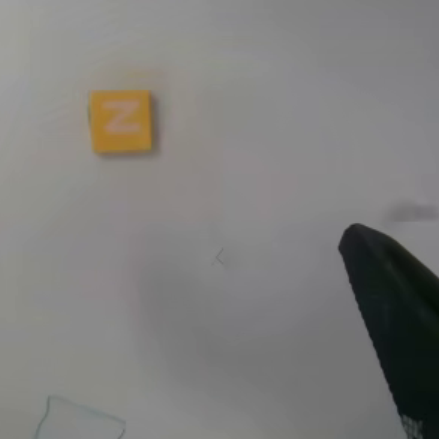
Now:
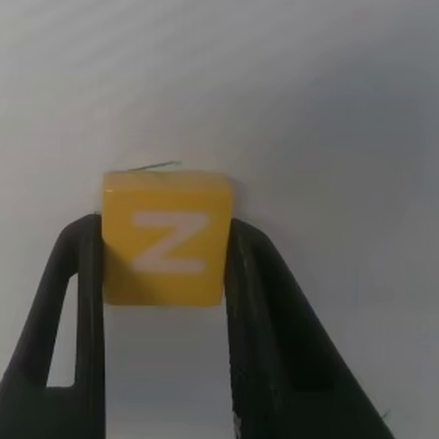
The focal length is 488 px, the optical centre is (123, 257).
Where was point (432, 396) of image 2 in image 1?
[254, 253]
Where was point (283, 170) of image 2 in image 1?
[164, 104]
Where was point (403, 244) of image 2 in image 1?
[229, 153]
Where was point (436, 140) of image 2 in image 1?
[241, 96]
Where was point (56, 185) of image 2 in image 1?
[49, 101]
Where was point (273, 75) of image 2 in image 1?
[158, 56]
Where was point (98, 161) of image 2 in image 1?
[71, 91]
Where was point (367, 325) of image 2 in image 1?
[213, 201]
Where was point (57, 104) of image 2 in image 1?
[54, 60]
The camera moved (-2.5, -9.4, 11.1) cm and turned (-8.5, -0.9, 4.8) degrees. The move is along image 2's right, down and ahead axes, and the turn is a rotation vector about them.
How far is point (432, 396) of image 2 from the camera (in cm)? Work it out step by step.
Match in image 1: (254, 253)
Lens distortion: small
With the camera's turn undone = (254, 253) rotated by (8.5, 0.9, -4.8) degrees = (260, 168)
Disparity in y = 168 - 396 = -228 px
Pixels from centre = 168 - 257 = -89 px
Depth = (focal length * move down - pixels from centre * move ahead) / disparity = (488 * (-9.4) - (-89) * 11.1) / (-228) = (-4587.2 - (-987.9)) / (-228) = -3599.3 / (-228) = 15.8 cm
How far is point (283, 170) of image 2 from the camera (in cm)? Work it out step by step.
Match in image 1: (164, 104)
Lens distortion: small
With the camera's turn undone = (164, 104) rotated by (8.5, 0.9, -4.8) degrees = (158, 16)
Disparity in y = 16 - 170 = -154 px
Pixels from centre = 16 - 257 = -241 px
Depth = (focal length * move down - pixels from centre * move ahead) / disparity = (488 * (-9.4) - (-241) * 11.1) / (-154) = (-4587.2 - (-2675.1)) / (-154) = -1912.1 / (-154) = 12.4 cm
